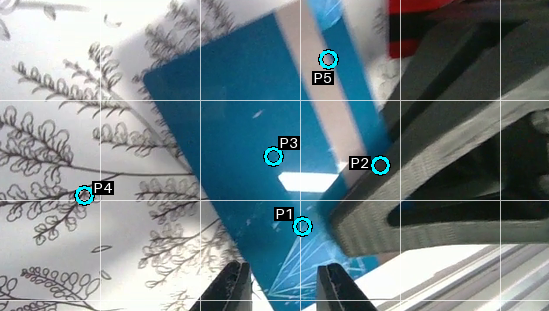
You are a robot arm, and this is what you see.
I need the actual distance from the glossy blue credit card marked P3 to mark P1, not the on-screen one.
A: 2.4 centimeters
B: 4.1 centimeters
A: 2.4 centimeters
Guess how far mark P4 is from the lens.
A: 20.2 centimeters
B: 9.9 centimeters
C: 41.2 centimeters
B: 9.9 centimeters
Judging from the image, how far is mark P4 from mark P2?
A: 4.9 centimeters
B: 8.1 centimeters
B: 8.1 centimeters
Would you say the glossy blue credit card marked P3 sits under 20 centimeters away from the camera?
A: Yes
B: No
A: Yes
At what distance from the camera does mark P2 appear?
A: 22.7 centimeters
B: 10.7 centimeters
B: 10.7 centimeters
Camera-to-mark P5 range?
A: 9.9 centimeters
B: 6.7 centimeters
A: 9.9 centimeters
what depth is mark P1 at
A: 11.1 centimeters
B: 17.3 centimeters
A: 11.1 centimeters
